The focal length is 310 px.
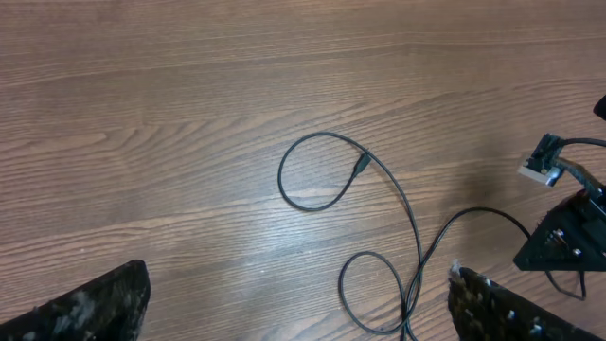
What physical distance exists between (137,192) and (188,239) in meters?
0.089

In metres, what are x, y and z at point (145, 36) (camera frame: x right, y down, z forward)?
(-0.234, -0.198, 0.450)

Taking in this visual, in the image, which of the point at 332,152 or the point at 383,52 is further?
the point at 383,52

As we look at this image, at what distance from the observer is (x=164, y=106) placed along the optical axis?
427mm

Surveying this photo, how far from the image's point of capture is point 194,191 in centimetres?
40.4

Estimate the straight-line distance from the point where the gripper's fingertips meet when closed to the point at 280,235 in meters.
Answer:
0.320

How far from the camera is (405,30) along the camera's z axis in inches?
21.48

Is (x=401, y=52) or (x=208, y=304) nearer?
(x=208, y=304)

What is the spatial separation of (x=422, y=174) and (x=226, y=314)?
0.340 m

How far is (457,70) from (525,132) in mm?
159

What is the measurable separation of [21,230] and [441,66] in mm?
652

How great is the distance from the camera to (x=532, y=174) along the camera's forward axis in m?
0.337

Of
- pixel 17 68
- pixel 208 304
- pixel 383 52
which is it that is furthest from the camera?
pixel 383 52

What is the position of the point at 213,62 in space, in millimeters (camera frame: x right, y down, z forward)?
(-135, -163, 459)

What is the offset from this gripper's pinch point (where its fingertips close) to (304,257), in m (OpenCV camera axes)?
(0.002, 0.080, 0.313)

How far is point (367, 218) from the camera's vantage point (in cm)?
43.9

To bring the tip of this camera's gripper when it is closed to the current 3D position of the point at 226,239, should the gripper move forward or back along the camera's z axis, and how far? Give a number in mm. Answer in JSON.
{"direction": "forward", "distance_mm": 300}

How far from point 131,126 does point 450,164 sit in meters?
0.474

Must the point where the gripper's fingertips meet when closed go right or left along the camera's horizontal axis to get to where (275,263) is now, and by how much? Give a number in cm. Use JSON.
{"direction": "left", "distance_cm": 3.7}

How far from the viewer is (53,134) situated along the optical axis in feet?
1.280

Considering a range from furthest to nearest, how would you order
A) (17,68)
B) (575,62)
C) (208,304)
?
(575,62) → (17,68) → (208,304)

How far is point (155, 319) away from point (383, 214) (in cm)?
32.2

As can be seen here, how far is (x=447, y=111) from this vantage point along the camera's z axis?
515 mm

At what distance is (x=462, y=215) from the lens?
469 mm

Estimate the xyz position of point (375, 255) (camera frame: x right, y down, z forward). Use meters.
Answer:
(0.099, 0.117, 0.427)

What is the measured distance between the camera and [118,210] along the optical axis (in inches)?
14.99

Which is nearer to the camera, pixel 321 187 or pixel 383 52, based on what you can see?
pixel 321 187
